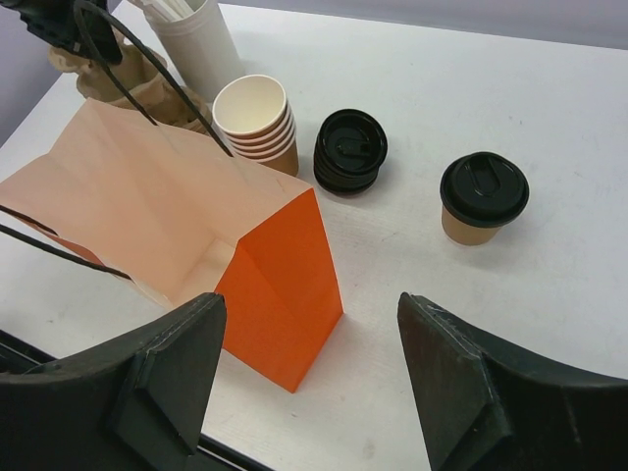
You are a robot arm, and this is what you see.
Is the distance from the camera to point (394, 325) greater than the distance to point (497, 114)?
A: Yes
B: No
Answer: B
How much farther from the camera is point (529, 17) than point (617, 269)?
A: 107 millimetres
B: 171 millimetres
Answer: B
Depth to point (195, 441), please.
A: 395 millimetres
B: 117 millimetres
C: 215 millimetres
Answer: B
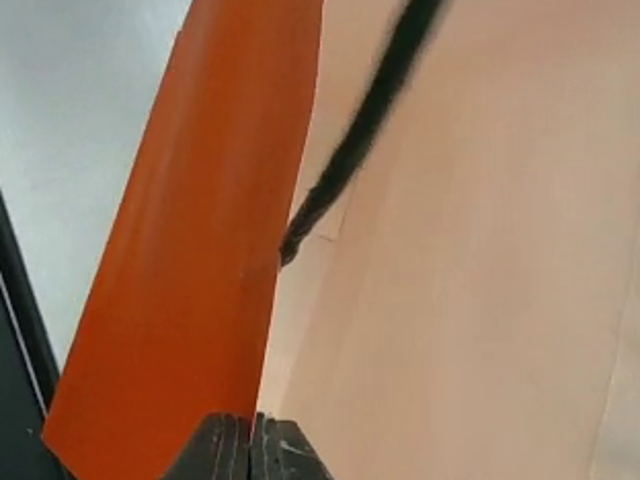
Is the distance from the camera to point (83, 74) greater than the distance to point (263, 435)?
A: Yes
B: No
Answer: A
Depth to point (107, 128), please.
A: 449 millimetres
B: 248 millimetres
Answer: A
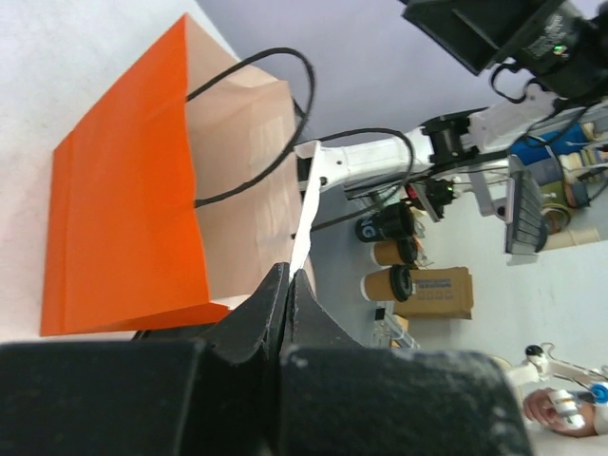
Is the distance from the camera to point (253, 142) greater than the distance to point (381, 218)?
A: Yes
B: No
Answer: B
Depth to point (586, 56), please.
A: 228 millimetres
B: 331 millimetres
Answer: B
